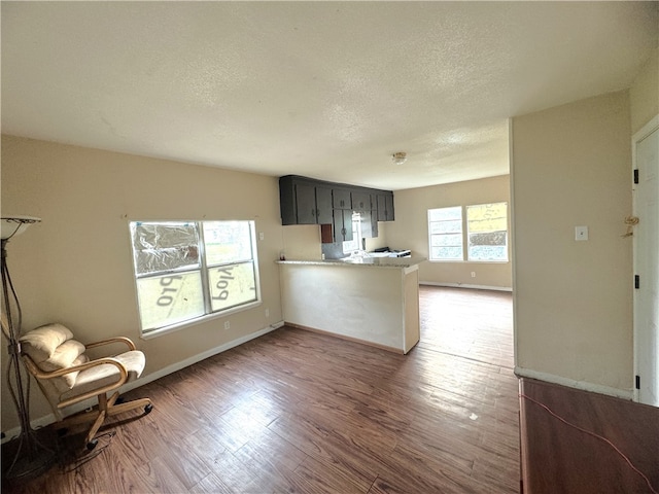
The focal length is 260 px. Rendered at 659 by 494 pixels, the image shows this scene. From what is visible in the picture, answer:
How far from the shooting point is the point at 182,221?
3113mm

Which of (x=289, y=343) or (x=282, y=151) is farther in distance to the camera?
(x=289, y=343)

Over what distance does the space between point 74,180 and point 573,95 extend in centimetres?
418

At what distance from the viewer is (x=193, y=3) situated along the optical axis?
1.01 meters

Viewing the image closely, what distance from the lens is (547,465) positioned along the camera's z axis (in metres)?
0.72

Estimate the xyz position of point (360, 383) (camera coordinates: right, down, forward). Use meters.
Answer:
(0.30, 1.31, 2.50)

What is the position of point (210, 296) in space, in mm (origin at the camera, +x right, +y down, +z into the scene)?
(-1563, 656, 3410)

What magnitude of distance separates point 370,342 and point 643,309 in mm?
2361

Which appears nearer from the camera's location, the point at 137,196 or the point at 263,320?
the point at 137,196

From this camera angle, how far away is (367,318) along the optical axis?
10.8ft

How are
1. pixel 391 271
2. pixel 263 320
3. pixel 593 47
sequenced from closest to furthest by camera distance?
pixel 593 47 → pixel 391 271 → pixel 263 320

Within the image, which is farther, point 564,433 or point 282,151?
point 282,151

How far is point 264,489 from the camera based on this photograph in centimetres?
151

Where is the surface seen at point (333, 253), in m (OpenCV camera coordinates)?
(0.07, 0.14, 5.30)

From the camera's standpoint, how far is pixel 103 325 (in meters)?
2.50

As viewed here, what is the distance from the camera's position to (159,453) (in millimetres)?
1813

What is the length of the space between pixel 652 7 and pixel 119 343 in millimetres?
4317

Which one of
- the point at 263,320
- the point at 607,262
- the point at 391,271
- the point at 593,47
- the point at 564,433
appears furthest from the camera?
the point at 263,320

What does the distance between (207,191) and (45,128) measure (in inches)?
58.3

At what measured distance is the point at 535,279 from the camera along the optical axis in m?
2.30

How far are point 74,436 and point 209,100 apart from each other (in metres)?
2.77

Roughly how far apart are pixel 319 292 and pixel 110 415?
2430 mm

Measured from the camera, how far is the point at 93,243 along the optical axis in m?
2.45
